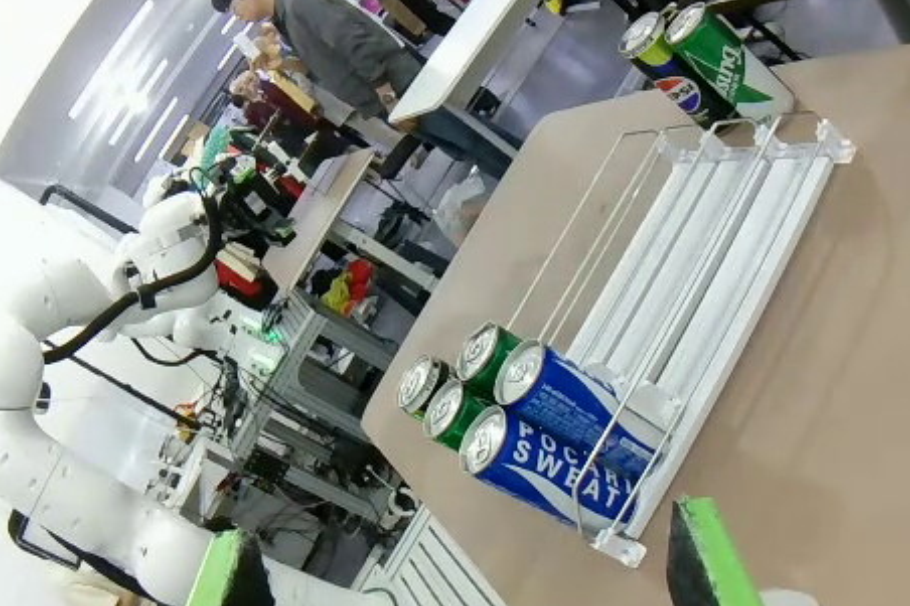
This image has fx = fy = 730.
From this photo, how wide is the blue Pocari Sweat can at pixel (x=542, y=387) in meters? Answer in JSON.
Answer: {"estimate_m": 0.048}
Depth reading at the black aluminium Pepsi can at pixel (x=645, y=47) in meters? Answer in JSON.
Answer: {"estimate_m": 0.648}
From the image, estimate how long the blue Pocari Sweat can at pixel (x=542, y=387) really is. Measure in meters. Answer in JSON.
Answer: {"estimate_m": 0.132}
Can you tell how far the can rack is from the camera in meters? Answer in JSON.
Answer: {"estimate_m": 0.619}
